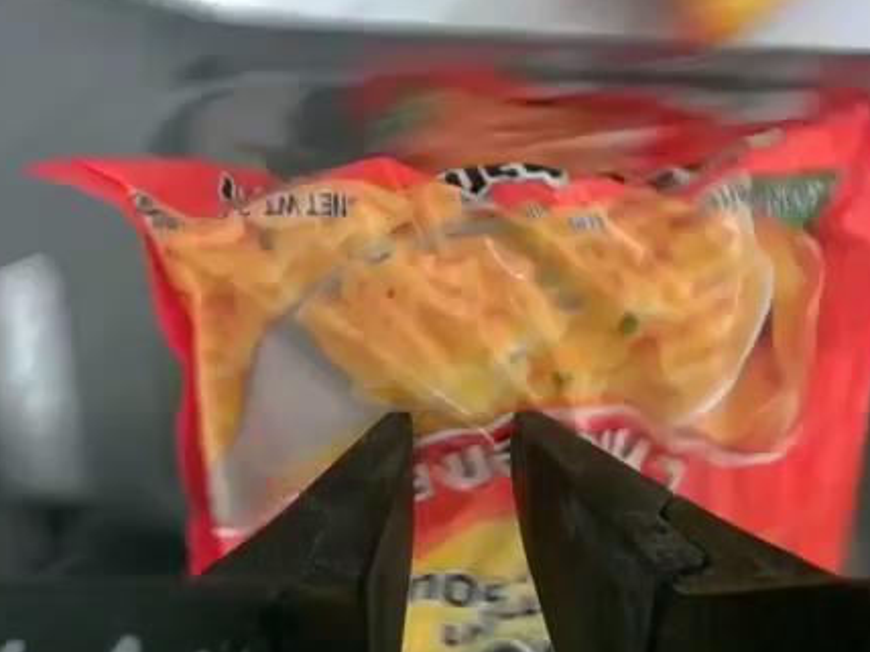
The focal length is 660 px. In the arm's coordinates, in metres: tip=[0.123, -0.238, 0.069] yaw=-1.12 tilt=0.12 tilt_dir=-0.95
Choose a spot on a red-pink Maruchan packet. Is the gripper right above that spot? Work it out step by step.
Red-pink Maruchan packet: at (519, 303)
Going straight down, the gripper lands at: (462, 443)
Offset right in the picture ~ 0.007 m
Offset up in the picture ~ 0.024 m
Picture right, in the arm's axes = (cos(yaw), sin(yaw)) = (cos(-1.12), sin(-1.12)) = (0.436, -0.900)
Picture up, in the arm's axes = (-sin(yaw), cos(yaw)) = (0.900, 0.436)
Move = offset right * picture right + offset up * picture up = 0.007 * (0.436, -0.900) + 0.024 * (0.900, 0.436) = (0.025, 0.004) m
New position = tip + move = (0.123, -0.238) + (0.025, 0.004) = (0.148, -0.234) m
Distance to move = sqrt(0.025**2 + 0.004**2) = 0.025 m
Lined up (within 0.02 m)? 0.025 >= 0.02, so no
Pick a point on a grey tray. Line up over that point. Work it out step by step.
Grey tray: at (13, 263)
Going straight down, the gripper lands at: (462, 443)
Offset right in the picture ~ -0.102 m
Offset up in the picture ~ 0.015 m
Picture right, in the arm's axes = (cos(yaw), sin(yaw)) = (cos(-1.12), sin(-1.12)) = (0.436, -0.900)
Picture up, in the arm's axes = (-sin(yaw), cos(yaw)) = (0.900, 0.436)
Move = offset right * picture right + offset up * picture up = -0.102 * (0.436, -0.900) + 0.015 * (0.900, 0.436) = (-0.031, 0.098) m
New position = tip + move = (0.123, -0.238) + (-0.031, 0.098) = (0.092, -0.140) m
Distance to move = sqrt((-0.031)**2 + 0.098**2) = 0.103 m
Lined up to begin with (within 0.02 m)? 0.103 >= 0.02, so no
